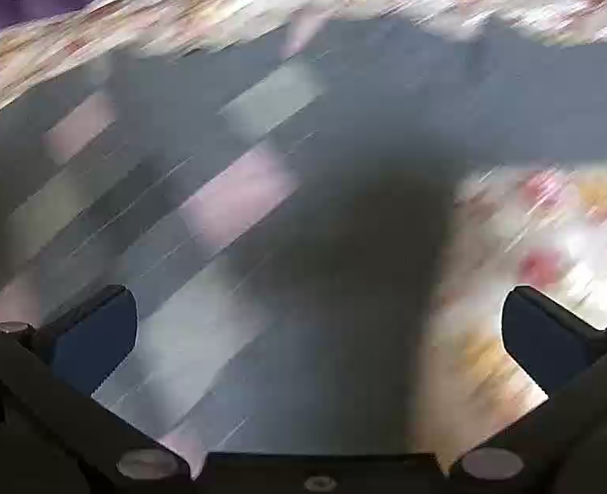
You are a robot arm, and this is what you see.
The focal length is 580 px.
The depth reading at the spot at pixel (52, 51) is 54 centimeters.
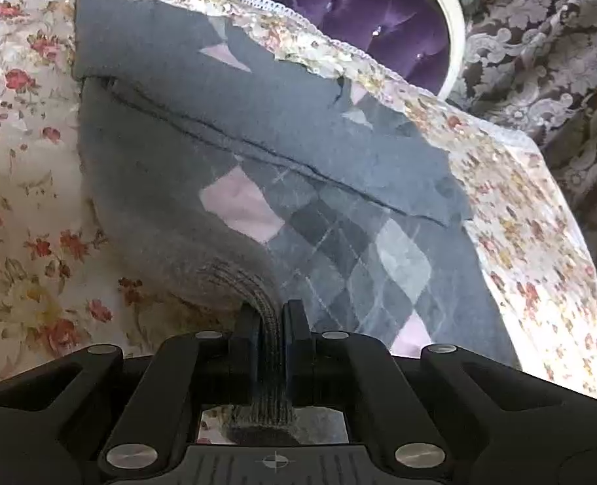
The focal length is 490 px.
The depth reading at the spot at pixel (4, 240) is 22 centimeters.
